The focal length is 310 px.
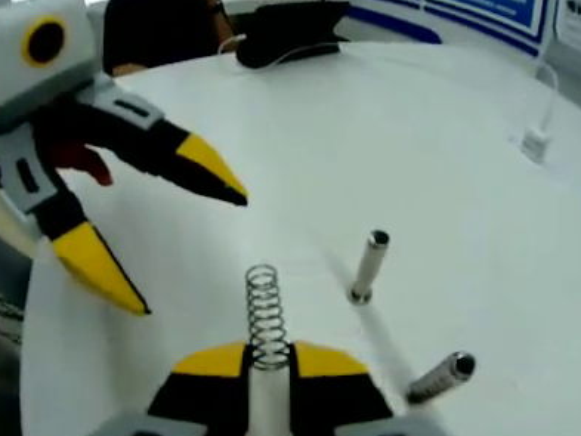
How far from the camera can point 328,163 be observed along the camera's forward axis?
30.2cm

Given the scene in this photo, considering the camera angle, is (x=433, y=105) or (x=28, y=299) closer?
(x=28, y=299)

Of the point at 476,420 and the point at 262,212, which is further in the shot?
the point at 262,212

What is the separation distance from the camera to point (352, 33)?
3372 millimetres

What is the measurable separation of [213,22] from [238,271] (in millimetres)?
888

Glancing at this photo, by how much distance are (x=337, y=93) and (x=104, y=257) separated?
406mm

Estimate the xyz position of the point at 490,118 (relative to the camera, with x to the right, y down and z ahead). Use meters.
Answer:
(0.322, -0.151, 0.404)

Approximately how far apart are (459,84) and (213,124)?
47.5cm

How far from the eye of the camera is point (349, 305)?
194mm

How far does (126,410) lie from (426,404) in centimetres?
17.1

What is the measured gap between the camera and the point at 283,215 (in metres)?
0.25

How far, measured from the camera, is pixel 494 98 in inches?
18.87

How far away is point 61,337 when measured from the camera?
15.9 centimetres

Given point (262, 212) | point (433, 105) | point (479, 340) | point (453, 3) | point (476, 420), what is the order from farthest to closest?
point (453, 3)
point (433, 105)
point (262, 212)
point (479, 340)
point (476, 420)

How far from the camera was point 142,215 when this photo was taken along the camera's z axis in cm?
24.6

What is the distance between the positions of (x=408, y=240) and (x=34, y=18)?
0.28m

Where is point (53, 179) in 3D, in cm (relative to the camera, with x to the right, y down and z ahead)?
(-11.3, -1.7, 11.7)

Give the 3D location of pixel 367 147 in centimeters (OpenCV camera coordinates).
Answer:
(8.5, -7.6, 32.6)

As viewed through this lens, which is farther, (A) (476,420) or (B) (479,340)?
(B) (479,340)

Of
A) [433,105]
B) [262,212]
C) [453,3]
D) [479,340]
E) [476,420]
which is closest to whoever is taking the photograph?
[476,420]

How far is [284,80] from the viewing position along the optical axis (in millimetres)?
467

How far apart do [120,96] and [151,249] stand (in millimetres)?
116

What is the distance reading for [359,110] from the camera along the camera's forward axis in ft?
1.29
